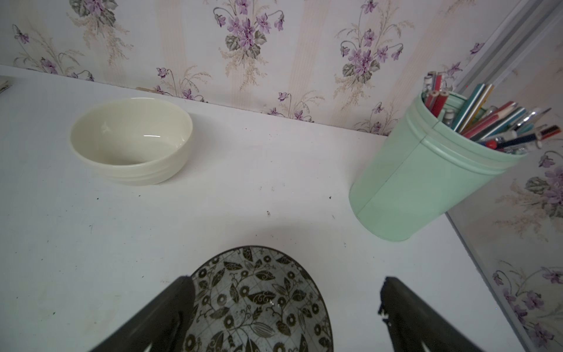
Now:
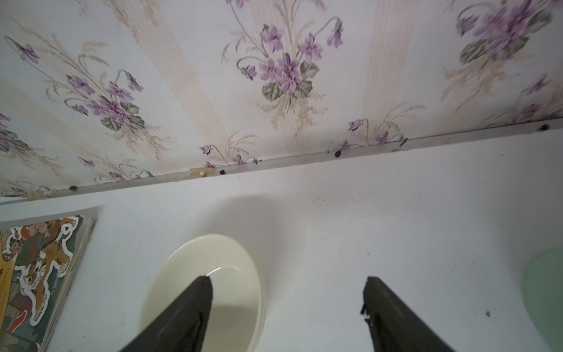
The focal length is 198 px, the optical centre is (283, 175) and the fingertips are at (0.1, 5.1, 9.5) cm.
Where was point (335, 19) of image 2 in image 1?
[281, 12]
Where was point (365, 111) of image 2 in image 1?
[290, 88]
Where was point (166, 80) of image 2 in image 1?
out of view
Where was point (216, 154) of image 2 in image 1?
[170, 81]
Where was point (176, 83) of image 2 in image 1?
[161, 1]
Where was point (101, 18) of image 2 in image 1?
out of view
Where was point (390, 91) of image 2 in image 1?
[306, 78]
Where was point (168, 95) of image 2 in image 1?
[150, 7]
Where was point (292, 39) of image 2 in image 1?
[254, 11]
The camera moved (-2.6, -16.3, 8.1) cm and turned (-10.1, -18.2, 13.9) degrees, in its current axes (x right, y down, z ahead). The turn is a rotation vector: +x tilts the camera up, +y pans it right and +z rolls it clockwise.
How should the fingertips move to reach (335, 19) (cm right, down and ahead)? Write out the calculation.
Same point in image 1: (281, 12)
Lens distortion: small, but non-square pixels can throw off triangulation
Depth by eye ≈ 18.5 cm
Right of the camera ≈ 4.8 cm
Down from the camera ≈ -13.6 cm
From the fingertips = (right, down, depth) - fingertips = (4.8, -13.6, 18.5) - (0.1, 5.1, 9.5) = (4.7, -18.7, 9.0) cm
Is that point where the fingertips would close? no
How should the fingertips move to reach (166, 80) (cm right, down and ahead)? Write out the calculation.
Same point in image 1: out of view, so can't triangulate
Depth by eye ≈ 22.8 cm
Right of the camera ≈ -13.6 cm
Down from the camera ≈ -10.2 cm
From the fingertips = (right, down, depth) - fingertips = (-13.6, -10.2, 22.8) - (0.1, 5.1, 9.5) = (-13.7, -15.3, 13.3) cm
Is that point where the fingertips would close? no
